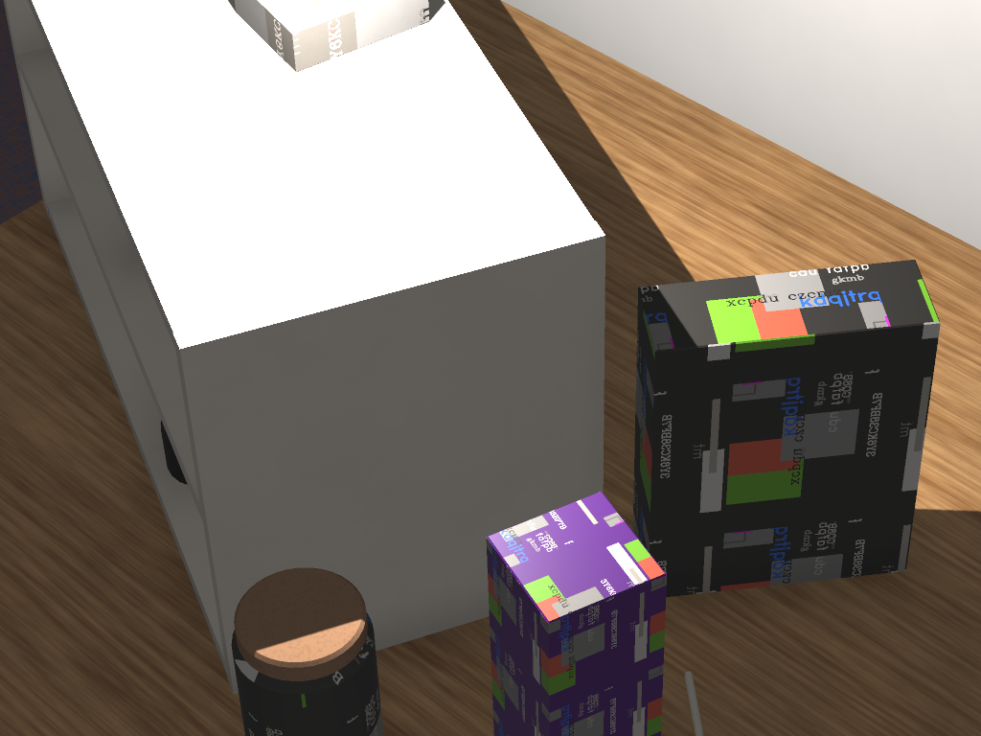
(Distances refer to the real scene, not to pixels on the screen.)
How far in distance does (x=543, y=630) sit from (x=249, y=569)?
0.227m

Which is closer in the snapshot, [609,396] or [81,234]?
[609,396]

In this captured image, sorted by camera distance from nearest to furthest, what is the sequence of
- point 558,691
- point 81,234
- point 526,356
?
1. point 558,691
2. point 526,356
3. point 81,234

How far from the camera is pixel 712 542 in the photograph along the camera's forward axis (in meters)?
1.415

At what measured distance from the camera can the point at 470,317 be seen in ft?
4.166

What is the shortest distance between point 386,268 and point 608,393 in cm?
36.2

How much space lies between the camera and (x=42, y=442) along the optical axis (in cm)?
156.0

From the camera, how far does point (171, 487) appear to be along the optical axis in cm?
150.7

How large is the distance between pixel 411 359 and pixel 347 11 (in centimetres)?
23.6

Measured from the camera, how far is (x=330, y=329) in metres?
1.238

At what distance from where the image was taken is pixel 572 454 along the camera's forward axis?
1371 mm

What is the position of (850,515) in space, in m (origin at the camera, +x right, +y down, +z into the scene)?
(0.217, 0.089, 1.414)

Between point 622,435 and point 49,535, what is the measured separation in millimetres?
378

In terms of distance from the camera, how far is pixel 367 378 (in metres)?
1.271

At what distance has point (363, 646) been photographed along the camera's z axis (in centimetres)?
125.2

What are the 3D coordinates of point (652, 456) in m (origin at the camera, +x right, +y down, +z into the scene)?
(0.094, 0.051, 1.359)

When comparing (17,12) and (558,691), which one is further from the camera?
(17,12)
